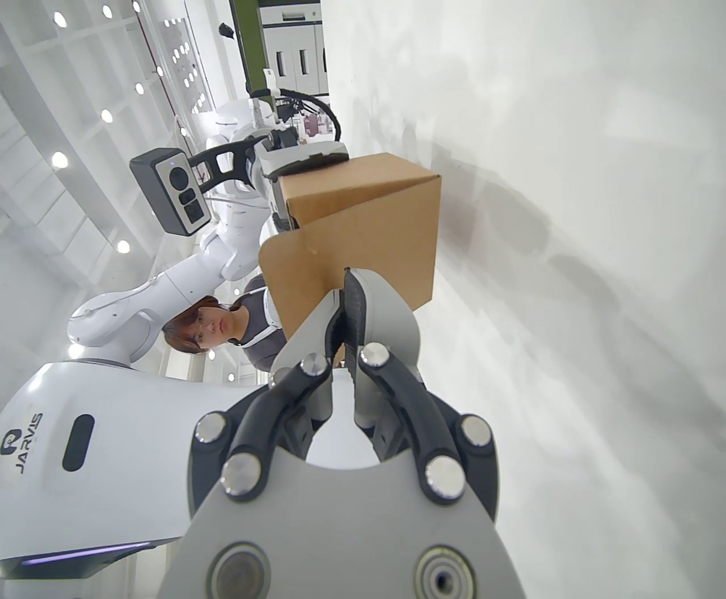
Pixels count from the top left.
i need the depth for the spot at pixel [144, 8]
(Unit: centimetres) 450.4cm
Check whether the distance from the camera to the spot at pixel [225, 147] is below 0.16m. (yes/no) no
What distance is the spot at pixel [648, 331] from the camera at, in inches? 3.1in
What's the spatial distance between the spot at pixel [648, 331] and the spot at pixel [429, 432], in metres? 0.080m
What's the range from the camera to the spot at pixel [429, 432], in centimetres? 6.3cm
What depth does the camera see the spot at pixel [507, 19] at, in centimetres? 10.5cm
